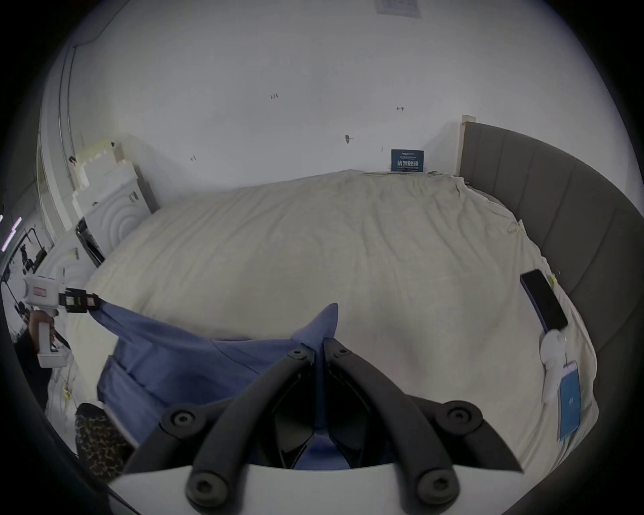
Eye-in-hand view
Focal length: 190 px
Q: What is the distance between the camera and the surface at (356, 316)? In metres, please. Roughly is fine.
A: 0.30 m
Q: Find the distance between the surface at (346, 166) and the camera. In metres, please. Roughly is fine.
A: 0.93 m
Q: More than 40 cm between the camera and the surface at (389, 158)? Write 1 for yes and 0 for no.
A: 1
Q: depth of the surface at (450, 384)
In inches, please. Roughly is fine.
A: 8 in
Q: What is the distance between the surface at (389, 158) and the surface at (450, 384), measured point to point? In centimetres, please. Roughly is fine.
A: 99 cm
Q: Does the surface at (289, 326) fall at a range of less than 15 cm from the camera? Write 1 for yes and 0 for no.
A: 0
